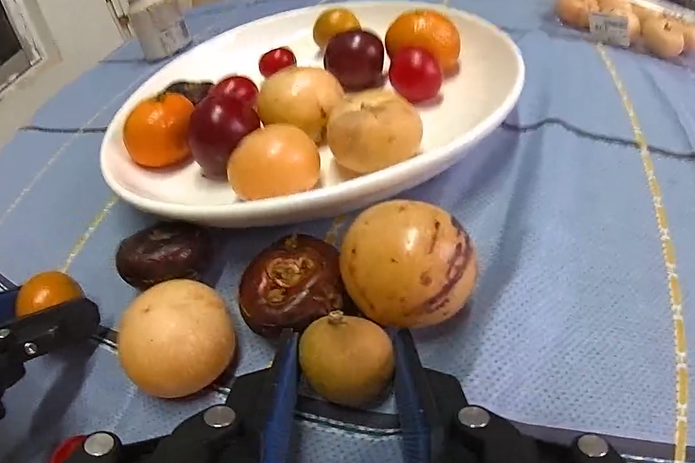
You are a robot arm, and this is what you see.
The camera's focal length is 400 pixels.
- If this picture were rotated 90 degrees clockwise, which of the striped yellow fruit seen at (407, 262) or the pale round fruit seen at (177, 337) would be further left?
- The pale round fruit.
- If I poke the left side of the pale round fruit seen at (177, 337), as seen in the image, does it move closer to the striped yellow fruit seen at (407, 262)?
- Yes.
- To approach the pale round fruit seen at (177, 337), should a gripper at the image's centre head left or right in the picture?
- Left.
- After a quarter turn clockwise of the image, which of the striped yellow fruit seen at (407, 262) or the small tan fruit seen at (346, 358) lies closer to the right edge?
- The striped yellow fruit.
